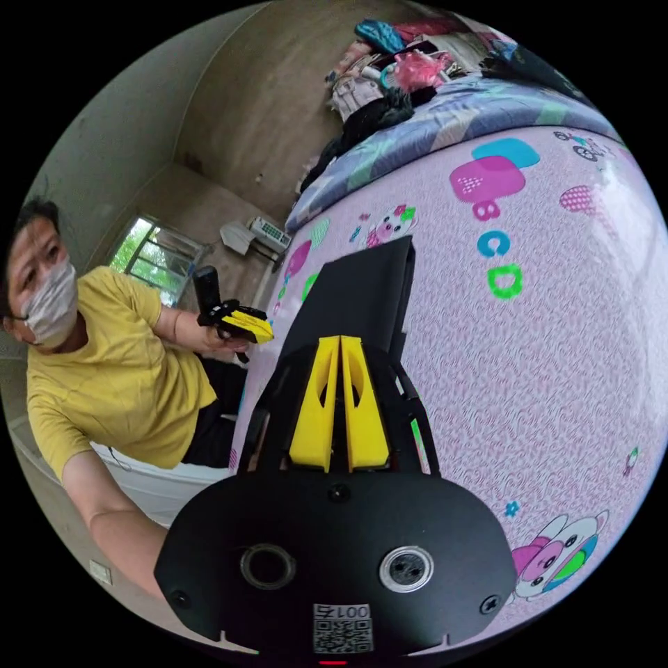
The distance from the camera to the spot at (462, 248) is 21.0 centimetres.
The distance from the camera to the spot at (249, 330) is 30.8 centimetres.
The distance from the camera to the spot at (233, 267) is 261.7 centimetres.
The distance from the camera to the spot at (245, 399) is 52.6 centimetres.
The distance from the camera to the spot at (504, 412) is 13.0 centimetres.
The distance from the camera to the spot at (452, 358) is 18.5 centimetres.
